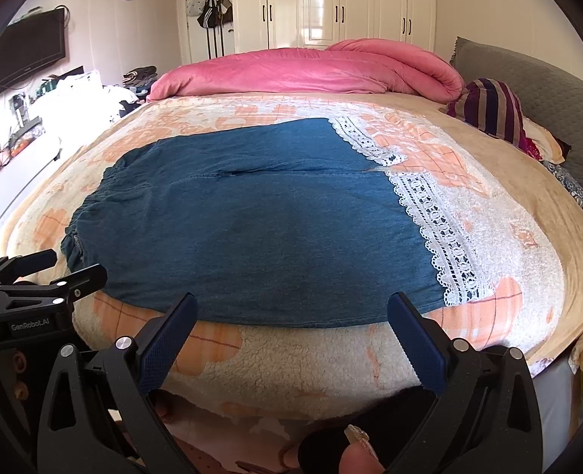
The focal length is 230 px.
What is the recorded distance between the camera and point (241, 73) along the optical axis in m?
0.745

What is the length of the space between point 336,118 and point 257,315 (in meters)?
0.463

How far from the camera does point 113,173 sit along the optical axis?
0.311 m

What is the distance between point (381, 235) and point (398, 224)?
2.7 centimetres

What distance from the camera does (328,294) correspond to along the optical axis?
0.181m

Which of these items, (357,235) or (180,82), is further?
(180,82)

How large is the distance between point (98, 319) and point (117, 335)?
0.035m

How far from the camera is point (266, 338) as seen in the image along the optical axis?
16.9 centimetres

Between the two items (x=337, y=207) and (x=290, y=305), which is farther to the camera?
(x=337, y=207)

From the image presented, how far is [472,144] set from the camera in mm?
480

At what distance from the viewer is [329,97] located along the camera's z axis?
72.2cm

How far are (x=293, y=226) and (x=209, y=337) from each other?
0.430ft

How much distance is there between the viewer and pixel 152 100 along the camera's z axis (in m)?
0.857

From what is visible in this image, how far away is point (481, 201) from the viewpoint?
0.888 feet

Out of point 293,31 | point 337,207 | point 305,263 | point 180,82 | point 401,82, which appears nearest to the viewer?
point 305,263

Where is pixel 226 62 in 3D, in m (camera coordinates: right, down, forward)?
(-0.292, -0.775, 0.793)

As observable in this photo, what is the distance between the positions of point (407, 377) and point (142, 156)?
19.41 inches

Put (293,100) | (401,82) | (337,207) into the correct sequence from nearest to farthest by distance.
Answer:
1. (337,207)
2. (293,100)
3. (401,82)

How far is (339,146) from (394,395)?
375 millimetres

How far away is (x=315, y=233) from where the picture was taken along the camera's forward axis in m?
0.224

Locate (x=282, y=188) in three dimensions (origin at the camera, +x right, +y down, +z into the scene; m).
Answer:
(-0.011, -0.058, 0.274)

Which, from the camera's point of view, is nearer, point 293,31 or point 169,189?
point 169,189

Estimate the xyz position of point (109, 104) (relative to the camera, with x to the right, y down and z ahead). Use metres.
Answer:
(-1.415, -1.016, 1.152)
